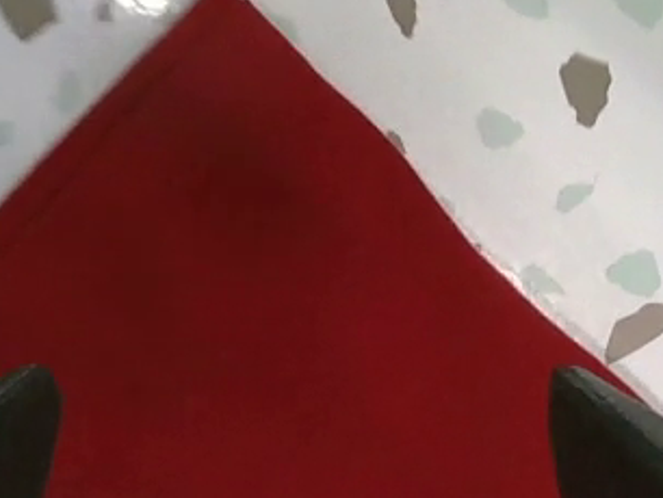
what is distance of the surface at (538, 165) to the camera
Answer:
230 mm
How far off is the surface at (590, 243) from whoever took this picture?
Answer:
238 mm
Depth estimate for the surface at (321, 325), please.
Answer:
220 mm
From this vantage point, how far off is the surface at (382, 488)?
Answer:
233 mm
